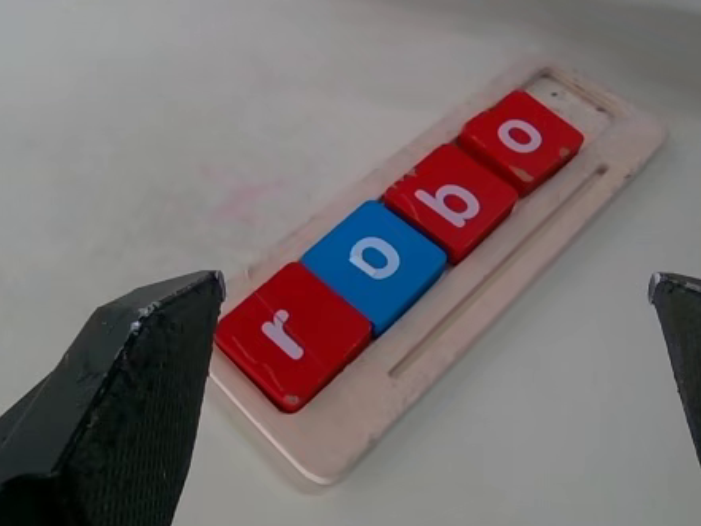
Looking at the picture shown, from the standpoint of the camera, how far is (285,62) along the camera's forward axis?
23.7 centimetres

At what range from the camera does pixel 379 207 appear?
192mm

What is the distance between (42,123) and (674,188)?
0.22 meters

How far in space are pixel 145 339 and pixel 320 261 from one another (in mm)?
107

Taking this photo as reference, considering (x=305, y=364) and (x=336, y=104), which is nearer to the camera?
(x=305, y=364)

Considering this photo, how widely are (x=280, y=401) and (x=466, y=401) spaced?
0.165 feet

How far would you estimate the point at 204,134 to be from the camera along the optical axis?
217 millimetres

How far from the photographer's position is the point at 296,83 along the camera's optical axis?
23.1cm

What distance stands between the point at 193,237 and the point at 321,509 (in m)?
0.09

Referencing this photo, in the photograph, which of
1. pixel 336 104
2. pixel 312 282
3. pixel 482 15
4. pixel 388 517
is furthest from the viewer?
pixel 482 15

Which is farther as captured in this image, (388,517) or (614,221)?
(614,221)

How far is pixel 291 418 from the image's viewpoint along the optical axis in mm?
161

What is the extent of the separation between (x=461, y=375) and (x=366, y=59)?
0.13 m

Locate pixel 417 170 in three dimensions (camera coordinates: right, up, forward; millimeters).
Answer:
(22, 30, 201)

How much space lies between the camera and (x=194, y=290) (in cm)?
9.2

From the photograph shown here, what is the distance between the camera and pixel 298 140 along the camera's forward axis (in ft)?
0.71

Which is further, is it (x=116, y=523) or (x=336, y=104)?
(x=336, y=104)

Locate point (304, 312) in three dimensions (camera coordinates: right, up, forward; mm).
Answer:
(-12, -13, 172)

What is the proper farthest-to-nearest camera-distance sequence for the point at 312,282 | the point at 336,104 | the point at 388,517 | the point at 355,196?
the point at 336,104, the point at 355,196, the point at 312,282, the point at 388,517

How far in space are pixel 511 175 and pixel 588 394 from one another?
74mm

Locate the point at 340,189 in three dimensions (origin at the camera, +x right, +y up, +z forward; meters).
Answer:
(-0.003, 0.024, 0.206)

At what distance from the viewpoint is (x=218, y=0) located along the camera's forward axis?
25.2cm

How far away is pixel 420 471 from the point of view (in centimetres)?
16.0
